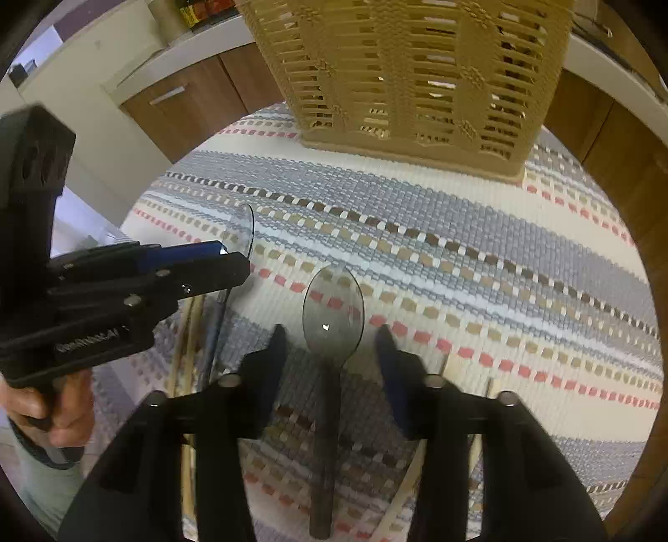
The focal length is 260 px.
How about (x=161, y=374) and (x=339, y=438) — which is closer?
(x=339, y=438)

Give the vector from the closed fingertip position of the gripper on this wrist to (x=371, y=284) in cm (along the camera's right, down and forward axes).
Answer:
(2.1, -2.9, 1.7)

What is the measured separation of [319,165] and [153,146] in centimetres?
70.5

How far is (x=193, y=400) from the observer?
0.070 m

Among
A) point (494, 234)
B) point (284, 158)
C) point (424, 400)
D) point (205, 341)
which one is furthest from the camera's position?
point (284, 158)

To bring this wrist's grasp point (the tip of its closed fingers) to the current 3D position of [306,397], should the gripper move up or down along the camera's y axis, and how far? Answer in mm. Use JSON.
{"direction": "down", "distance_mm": 34}

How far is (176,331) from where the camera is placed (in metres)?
0.167

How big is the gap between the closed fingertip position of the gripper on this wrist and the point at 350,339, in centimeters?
1.2

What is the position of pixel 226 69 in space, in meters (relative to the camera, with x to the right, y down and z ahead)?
(-0.184, -0.349, 0.311)

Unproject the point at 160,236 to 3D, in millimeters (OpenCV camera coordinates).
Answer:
(-170, -34, 212)

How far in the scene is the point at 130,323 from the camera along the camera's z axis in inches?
2.56

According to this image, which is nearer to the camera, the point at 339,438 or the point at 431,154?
the point at 339,438

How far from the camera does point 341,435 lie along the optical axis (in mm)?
118

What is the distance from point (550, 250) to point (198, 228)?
0.271m

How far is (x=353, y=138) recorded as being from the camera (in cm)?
17.4

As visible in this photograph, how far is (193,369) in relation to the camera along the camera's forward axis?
0.151 m

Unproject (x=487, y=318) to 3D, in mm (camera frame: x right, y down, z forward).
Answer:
(85, 26, 122)

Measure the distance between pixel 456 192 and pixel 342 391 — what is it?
0.144 m

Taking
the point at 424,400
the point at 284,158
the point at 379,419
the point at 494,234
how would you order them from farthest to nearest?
1. the point at 284,158
2. the point at 494,234
3. the point at 379,419
4. the point at 424,400

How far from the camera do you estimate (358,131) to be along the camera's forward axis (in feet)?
0.543

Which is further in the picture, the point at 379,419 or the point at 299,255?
the point at 299,255

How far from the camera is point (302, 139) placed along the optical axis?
20.0 centimetres

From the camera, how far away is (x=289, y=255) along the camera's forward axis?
166 millimetres

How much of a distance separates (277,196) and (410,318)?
0.425ft

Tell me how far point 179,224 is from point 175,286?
14.2 cm

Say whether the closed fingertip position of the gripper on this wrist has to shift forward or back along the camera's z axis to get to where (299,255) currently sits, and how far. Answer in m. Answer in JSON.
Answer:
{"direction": "forward", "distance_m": 0.035}

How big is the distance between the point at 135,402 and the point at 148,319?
158 mm
